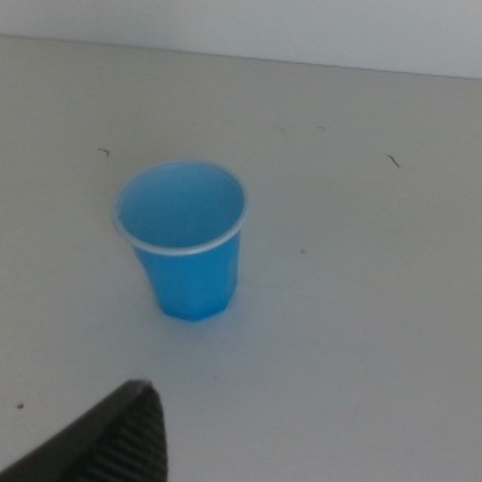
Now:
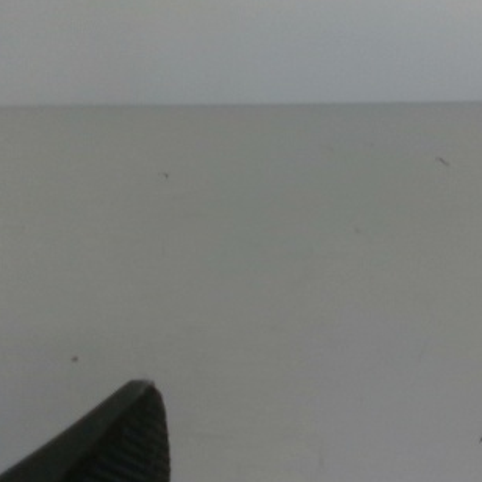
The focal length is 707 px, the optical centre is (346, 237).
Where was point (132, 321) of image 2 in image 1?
[78, 359]
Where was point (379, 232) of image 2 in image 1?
[324, 256]
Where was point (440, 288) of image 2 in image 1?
[378, 334]
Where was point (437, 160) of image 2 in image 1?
[387, 161]
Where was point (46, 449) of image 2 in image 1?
on the gripper
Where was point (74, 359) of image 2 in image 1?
[22, 404]
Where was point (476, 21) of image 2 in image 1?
[442, 2]
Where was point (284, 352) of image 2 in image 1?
[226, 406]
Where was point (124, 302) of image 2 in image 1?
[70, 334]
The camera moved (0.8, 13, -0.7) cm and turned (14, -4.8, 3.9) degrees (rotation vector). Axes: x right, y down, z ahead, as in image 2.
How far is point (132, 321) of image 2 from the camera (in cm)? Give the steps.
Match in image 1: (78, 359)
Lens distortion: small
Corrected for the turn = (78, 359) rotated by (-14, 4.8, -3.9) degrees = (141, 560)
Parallax in y = 560 − 321 = 239 px
Pixels from centre = 560 − 237 = 323 px
Depth = (focal length × move down − pixels from centre × move ahead) ÷ parallax = (707 × 13 − 323 × (-0.7)) ÷ 239 = (9191 − (-226.1)) ÷ 239 = 9417.1 ÷ 239 = 39.4 cm
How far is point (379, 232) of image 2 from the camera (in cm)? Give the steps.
Match in image 1: (324, 256)
Lens distortion: small
Corrected for the turn = (324, 256) rotated by (-14, 4.8, -3.9) degrees = (391, 433)
Parallax in y = 433 − 232 = 201 px
Pixels from centre = 433 − 237 = 196 px
Depth = (focal length × move down − pixels from centre × move ahead) ÷ parallax = (707 × 13 − 196 × (-0.7)) ÷ 201 = (9191 − (-137.2)) ÷ 201 = 9328.2 ÷ 201 = 46.4 cm
